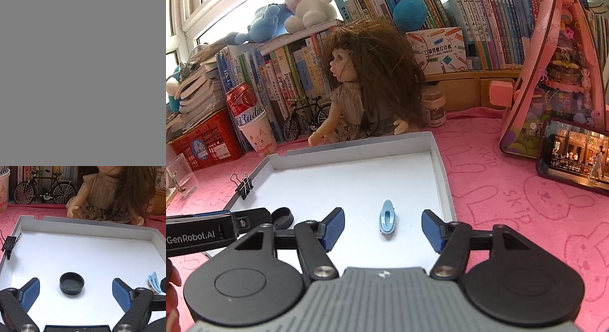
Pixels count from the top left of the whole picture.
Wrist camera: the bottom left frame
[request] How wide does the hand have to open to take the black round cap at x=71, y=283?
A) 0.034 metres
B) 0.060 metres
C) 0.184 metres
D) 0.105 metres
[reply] A
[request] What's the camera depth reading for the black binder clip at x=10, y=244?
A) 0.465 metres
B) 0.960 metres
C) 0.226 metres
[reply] C
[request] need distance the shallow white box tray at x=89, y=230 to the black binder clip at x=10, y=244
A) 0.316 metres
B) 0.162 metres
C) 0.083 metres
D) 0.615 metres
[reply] B
